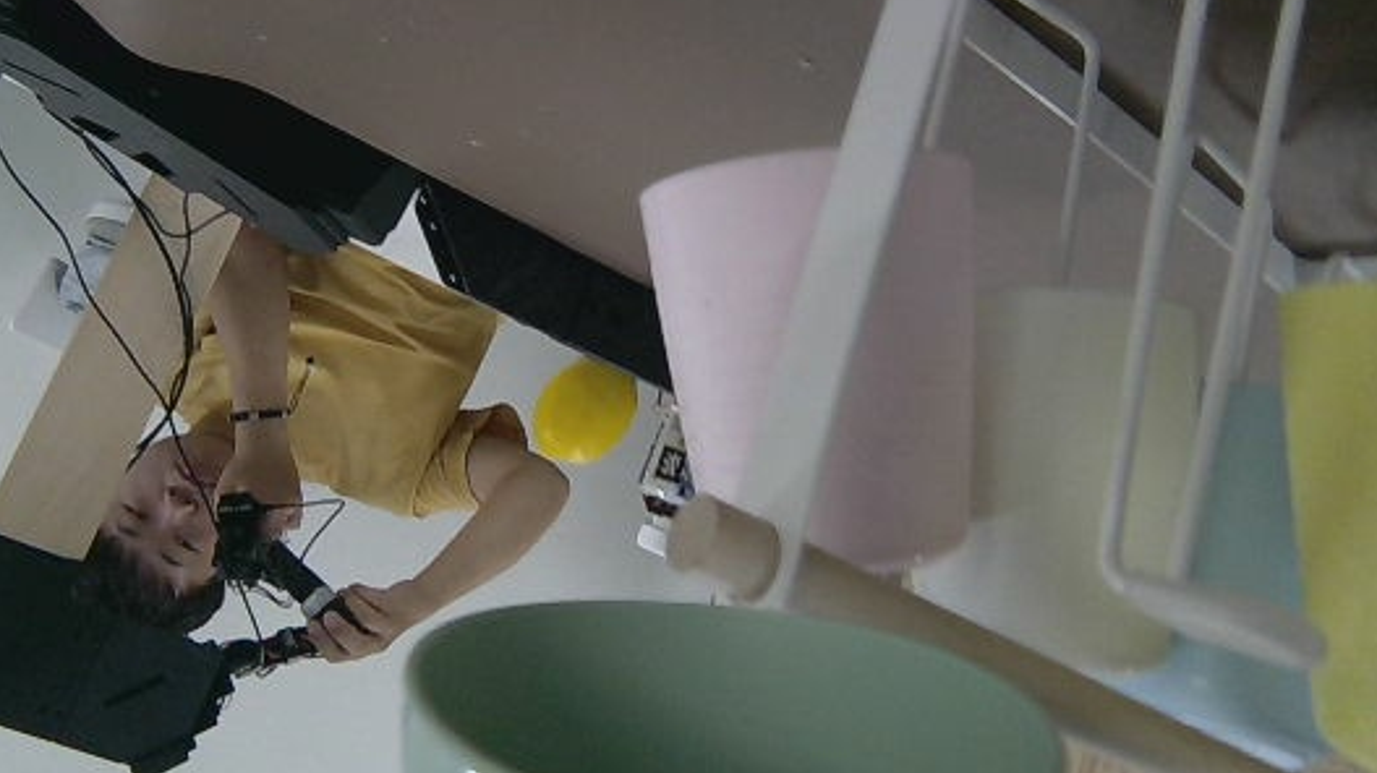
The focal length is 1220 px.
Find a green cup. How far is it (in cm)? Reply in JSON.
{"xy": [644, 761], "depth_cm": 17.4}
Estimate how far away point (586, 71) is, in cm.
45.9
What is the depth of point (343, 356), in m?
1.68
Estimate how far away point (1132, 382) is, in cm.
19.7
